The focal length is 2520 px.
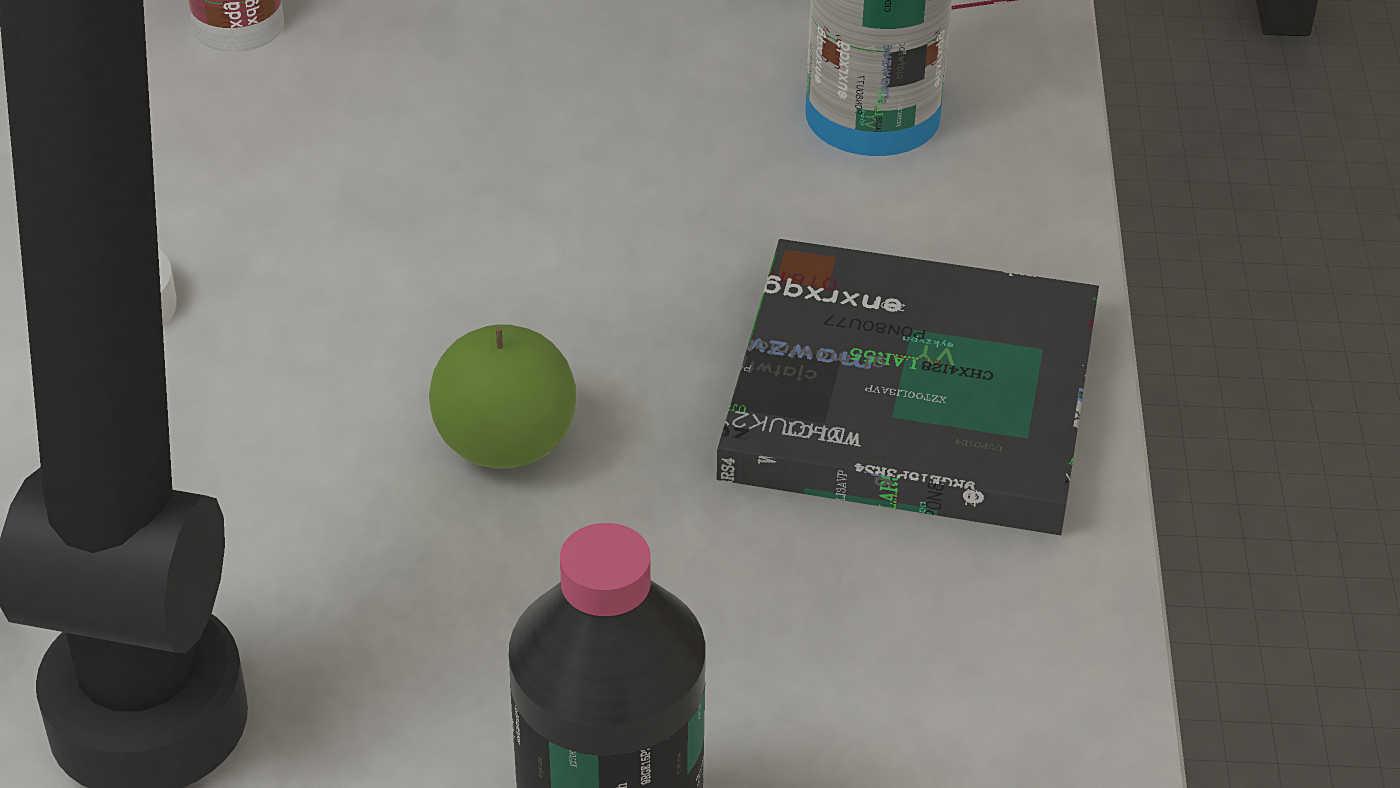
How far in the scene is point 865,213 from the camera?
1203mm

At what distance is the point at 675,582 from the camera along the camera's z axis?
3.386 ft

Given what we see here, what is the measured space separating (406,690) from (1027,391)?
0.30 metres

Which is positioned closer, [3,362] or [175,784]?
[175,784]

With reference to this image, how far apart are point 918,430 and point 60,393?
37.8 cm

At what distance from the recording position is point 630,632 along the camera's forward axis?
32.96 inches

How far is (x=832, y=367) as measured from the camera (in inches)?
43.13

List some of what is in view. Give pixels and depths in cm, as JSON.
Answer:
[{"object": "box", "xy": [912, 386], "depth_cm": 108.8}]

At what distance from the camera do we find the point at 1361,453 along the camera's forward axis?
85.45 inches

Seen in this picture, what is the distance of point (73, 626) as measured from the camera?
2.941ft

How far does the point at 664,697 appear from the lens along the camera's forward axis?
845 mm

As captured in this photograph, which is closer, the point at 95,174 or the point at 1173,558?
the point at 95,174

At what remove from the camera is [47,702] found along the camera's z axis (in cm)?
94.0

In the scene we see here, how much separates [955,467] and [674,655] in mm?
241

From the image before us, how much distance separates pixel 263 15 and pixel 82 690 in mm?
455

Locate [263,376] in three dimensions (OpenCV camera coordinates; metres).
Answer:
(-0.193, -0.008, 1.117)

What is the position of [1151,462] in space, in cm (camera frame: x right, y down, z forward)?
(38.7, 5.9, 216.0)

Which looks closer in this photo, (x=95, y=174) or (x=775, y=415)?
(x=95, y=174)
